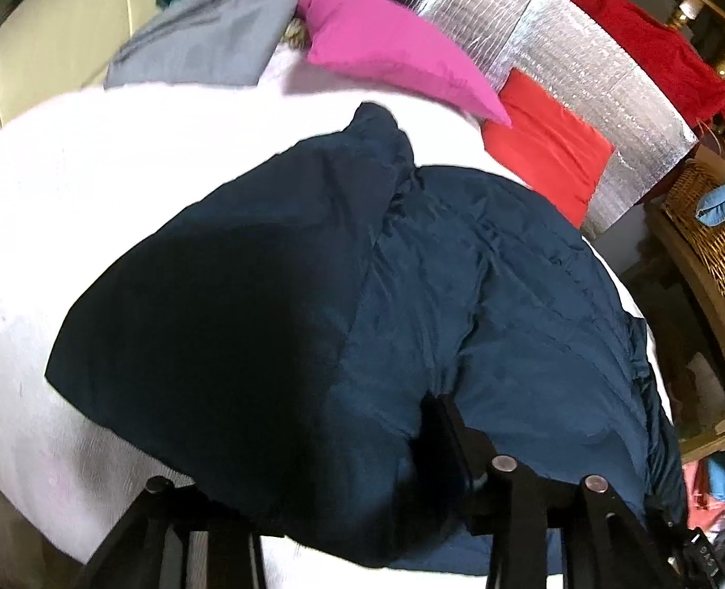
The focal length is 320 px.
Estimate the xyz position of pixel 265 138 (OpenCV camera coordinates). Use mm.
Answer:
(-102, -165, 298)

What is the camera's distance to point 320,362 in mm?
99

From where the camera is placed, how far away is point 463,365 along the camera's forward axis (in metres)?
0.139

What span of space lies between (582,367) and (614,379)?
0.056 meters

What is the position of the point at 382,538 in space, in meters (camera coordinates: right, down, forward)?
(0.005, 0.067, 0.070)

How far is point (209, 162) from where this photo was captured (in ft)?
0.794

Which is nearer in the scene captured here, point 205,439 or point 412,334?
point 205,439

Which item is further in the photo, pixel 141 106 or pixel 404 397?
pixel 141 106

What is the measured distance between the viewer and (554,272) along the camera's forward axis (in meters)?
0.213

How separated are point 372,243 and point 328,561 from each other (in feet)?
0.505

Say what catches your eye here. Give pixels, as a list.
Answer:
- white towel (61,215)

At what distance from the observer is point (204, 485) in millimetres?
66

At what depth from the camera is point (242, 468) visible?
72 millimetres

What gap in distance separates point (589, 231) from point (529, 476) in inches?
45.46

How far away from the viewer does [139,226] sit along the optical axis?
18.1 centimetres

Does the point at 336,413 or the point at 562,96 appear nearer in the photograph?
the point at 336,413

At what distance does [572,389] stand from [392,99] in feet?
1.628

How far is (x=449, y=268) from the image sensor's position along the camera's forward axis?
17.0 centimetres
